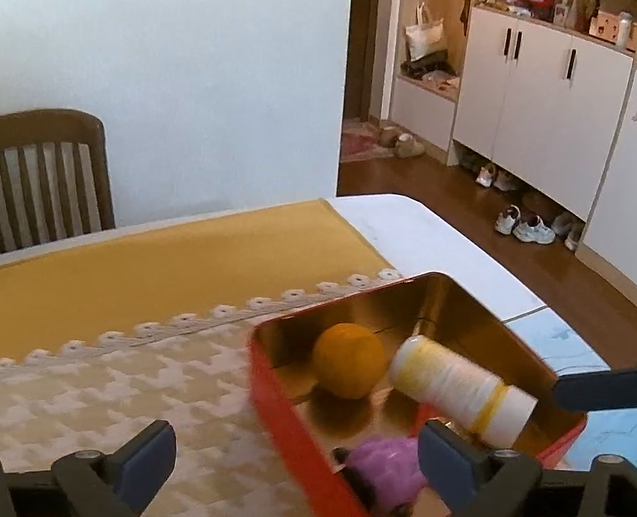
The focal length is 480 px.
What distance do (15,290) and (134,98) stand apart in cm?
77.3

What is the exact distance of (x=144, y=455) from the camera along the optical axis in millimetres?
111

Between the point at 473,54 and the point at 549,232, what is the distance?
1006 millimetres

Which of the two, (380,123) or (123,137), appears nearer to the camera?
(123,137)

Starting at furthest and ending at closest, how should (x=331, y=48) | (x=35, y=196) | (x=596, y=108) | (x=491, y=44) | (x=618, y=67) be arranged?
1. (x=491, y=44)
2. (x=596, y=108)
3. (x=618, y=67)
4. (x=331, y=48)
5. (x=35, y=196)

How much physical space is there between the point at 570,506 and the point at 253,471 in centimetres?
25.3

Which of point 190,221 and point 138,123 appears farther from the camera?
point 138,123

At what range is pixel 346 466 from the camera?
0.257 metres

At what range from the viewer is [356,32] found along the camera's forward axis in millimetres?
2831

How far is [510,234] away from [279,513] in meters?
2.077

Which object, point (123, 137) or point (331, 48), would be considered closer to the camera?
point (123, 137)

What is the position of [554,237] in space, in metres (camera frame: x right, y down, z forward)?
(1.121, -0.124, 2.075)

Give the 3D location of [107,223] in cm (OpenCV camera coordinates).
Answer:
(-47.0, -8.8, 99.9)

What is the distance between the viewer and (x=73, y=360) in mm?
360

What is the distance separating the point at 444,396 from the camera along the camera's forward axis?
311mm

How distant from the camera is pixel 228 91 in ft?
3.824

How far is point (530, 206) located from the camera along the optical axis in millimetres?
2282

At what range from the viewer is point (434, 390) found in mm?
316

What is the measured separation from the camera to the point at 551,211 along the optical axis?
2137mm

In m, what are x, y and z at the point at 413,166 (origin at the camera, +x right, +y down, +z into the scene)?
(0.550, -0.541, 2.700)

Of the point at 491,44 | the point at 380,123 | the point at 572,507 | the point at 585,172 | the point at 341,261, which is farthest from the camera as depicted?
the point at 380,123

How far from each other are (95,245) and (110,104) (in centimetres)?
69.4

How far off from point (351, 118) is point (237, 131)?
207.5 centimetres
